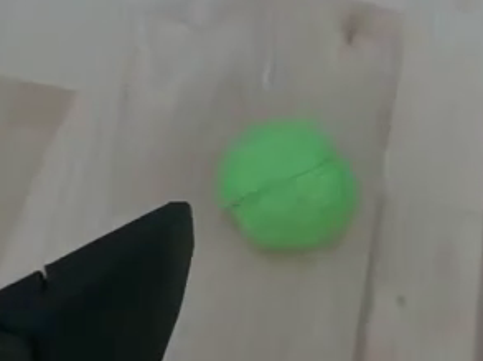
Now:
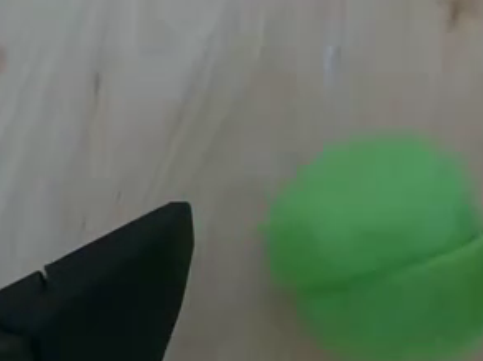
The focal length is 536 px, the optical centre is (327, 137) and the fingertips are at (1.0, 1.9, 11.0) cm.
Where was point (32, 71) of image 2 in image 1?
[90, 102]
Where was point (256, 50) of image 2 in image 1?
[220, 74]
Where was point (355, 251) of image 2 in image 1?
[253, 181]
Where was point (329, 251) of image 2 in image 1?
[240, 184]
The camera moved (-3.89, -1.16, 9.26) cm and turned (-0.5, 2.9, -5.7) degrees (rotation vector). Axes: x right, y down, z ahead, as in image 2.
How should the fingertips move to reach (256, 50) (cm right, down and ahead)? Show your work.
Same point in image 1: (220, 74)
Lens distortion: small
With the camera's turn undone = (220, 74) rotated by (0.5, -2.9, 5.7) degrees = (199, 57)
Disparity in x = 199 − 256 = -57 px
Pixels from centre = 199 − 327 = -128 px
Depth = (focal length × move right − pixels from centre × move ahead) / disparity = (536 × (-3.89) − (-128) × 9.26) / (-57) = (-2085.04 − (-1185.28)) / (-57) = -899.76 / (-57) = 15.8 cm
Right of the camera = (x − centre x) × depth / focal length = (256 − 327) × 15.8 / 536 = -2.1 cm
Down from the camera = (y − centre y) × depth / focal length = (50 − 137) × 15.8 / 536 = -2.6 cm
From the fingertips = (right, down, depth) − fingertips = (-2.1, -2.6, 15.8) − (1.0, 1.9, 11.0) = (-3.1, -4.5, 4.8) cm
Would the fingertips close on that exact spot? no
